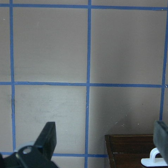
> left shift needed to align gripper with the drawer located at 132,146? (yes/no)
no
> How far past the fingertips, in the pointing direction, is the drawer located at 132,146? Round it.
26 cm
